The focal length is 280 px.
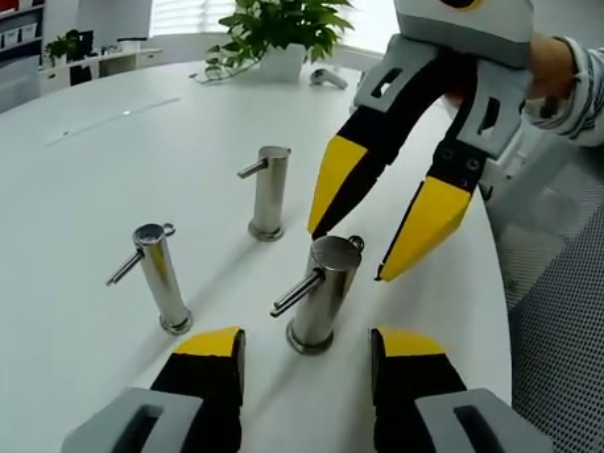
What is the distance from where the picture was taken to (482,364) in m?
0.135

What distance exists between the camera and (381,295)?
17.5 cm

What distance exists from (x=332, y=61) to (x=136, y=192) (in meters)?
2.425

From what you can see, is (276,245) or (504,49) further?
(276,245)

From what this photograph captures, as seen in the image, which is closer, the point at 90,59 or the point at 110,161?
the point at 110,161

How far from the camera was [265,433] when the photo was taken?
0.098 m

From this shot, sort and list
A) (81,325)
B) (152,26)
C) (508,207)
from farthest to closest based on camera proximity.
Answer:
(152,26)
(508,207)
(81,325)

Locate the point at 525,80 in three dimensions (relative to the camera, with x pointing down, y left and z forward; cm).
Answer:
(-7.2, -11.4, 9.3)

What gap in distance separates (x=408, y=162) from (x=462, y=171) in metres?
0.302

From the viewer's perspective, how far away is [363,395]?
11.9 centimetres

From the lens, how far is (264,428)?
100 mm

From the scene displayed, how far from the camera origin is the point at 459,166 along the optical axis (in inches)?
3.97

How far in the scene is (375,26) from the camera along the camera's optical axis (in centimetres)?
188.6

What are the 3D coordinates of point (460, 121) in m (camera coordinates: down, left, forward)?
(-0.047, -0.073, 0.107)

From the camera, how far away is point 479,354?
0.460 ft

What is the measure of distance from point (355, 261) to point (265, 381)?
7.5 cm

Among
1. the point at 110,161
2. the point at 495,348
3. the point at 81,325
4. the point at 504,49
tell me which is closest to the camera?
the point at 504,49

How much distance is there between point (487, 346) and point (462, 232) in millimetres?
136

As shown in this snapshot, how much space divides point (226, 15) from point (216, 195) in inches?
129.35

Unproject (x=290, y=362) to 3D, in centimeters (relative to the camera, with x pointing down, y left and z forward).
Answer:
(7.0, 0.6, 13.0)

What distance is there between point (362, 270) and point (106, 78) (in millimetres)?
1073

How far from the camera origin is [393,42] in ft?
0.435

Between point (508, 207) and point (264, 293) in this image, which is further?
point (508, 207)
